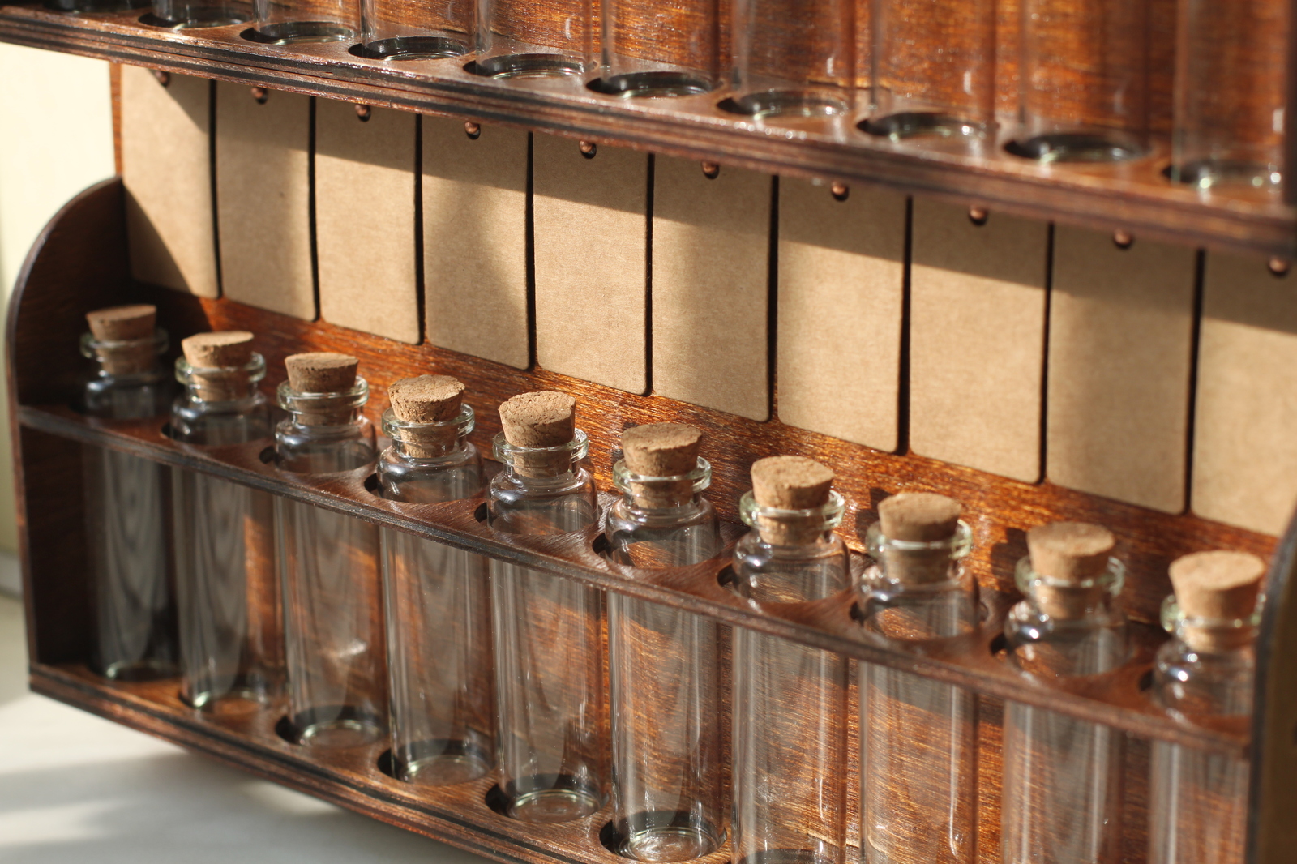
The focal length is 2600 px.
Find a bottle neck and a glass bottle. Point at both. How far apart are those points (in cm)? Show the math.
Bottle neck: at (793, 522), depth ≈ 52.9 cm
Glass bottle: at (663, 656), depth ≈ 56.1 cm
Difference across the image ≈ 4.0 cm
Depth difference = 56.1 − 52.9 = 3.2 cm
Total distance = √(difference across the image² + depth difference²) = √(4.0² + 3.2²) = 5.1 cm
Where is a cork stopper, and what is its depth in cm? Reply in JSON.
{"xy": [1217, 594], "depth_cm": 47.6}
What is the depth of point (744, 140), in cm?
48.1
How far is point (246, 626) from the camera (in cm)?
64.9
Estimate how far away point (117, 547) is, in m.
0.661
